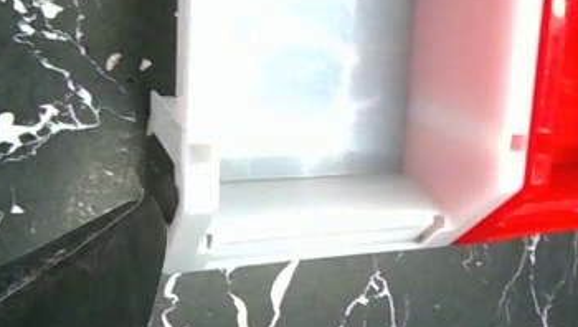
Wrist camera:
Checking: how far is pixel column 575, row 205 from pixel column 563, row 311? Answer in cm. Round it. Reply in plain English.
~10cm
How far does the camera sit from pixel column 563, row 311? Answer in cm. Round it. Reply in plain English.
38cm.
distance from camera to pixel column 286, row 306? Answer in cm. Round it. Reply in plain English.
I'd estimate 32cm.
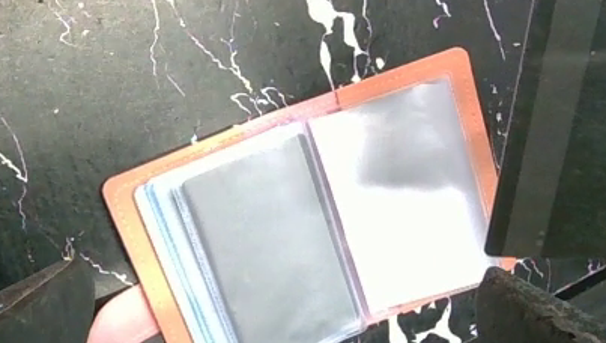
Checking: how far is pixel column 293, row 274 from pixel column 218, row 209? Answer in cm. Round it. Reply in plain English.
~4cm
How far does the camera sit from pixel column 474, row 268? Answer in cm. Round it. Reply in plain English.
28cm.
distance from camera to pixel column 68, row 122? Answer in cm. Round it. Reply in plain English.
I'd estimate 23cm.
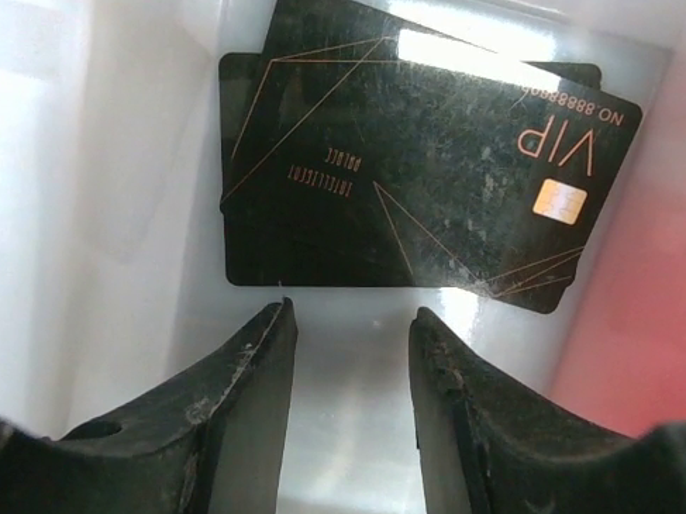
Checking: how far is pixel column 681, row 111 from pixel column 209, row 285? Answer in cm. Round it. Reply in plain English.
~12cm
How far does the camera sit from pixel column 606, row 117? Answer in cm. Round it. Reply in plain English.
13cm.
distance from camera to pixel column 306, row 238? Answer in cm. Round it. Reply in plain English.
I'd estimate 14cm.
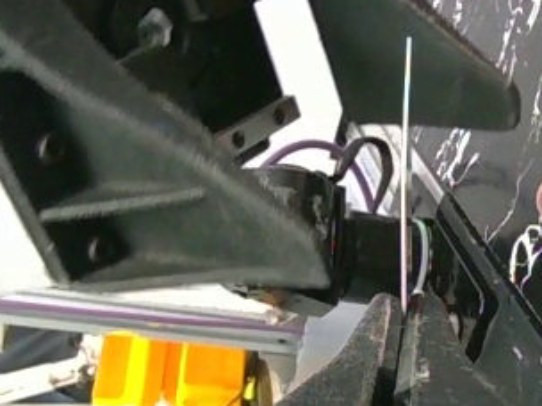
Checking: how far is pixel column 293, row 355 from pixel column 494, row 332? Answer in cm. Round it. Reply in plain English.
~47cm
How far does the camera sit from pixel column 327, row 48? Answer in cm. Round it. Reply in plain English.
27cm.
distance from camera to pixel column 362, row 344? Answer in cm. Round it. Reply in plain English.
I'd estimate 11cm.
